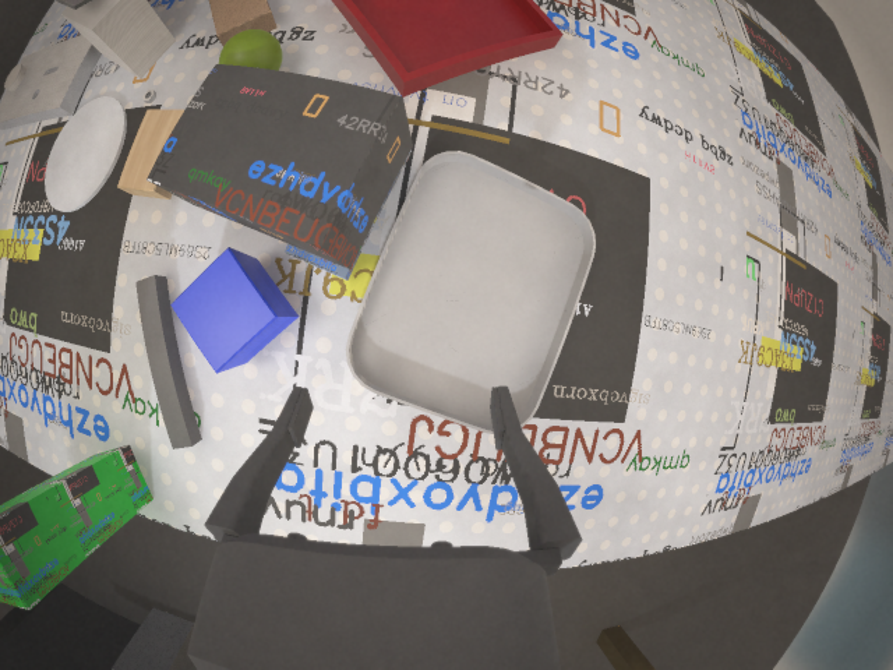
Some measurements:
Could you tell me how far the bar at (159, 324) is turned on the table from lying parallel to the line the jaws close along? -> 79°.
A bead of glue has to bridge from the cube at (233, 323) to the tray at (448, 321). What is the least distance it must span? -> 0.03 m.
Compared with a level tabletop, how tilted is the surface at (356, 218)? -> 80°.
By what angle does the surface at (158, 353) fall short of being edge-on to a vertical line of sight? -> 89°.
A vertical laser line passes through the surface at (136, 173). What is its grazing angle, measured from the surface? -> 90°.
